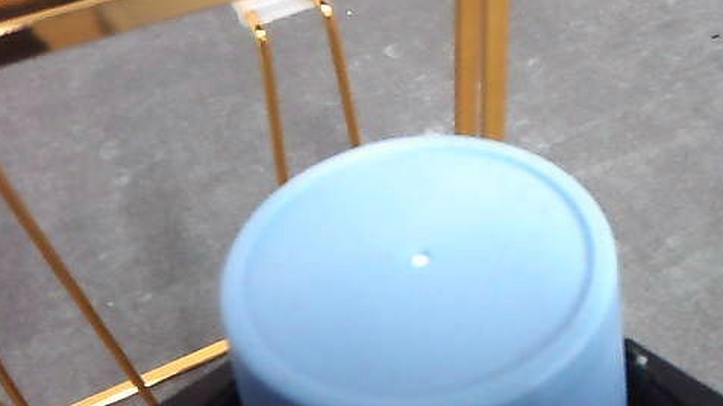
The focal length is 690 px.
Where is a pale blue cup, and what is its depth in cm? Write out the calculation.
Location: (422, 315)
Opposite edges: (236, 379), (622, 357)
Size in the image = √((622 − 236)² + (379 − 357)²) = 387 px
Physical size ≈ 5.2 cm
Distance from the camera = focal length × physical size / size in the image = 690 × 5.2 / 387 = 9.3 cm
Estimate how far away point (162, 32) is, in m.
0.457
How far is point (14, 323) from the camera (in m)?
0.291
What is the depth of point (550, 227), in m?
0.096
